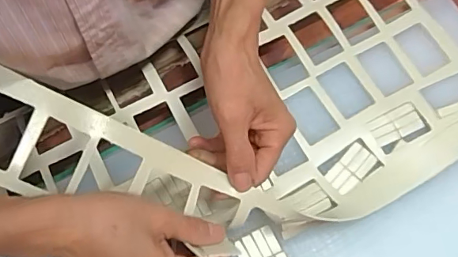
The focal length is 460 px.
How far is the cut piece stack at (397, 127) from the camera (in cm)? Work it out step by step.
Opposite edges: (373, 137), (419, 112)
Real size ≈ 5.2 cm
Size in the image = √((419 - 373)² + (137 - 112)²) = 52 px
Depth = focal length · real size / size in the image = 460 · 5.2 / 52 = 46.0 cm
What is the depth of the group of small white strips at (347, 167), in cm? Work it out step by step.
Opposite edges: (368, 149), (333, 187)
Real size ≈ 5.1 cm
Size in the image = √((368 - 333)² + (187 - 149)²) = 52 px
Depth = focal length · real size / size in the image = 460 · 5.1 / 52 = 45.1 cm
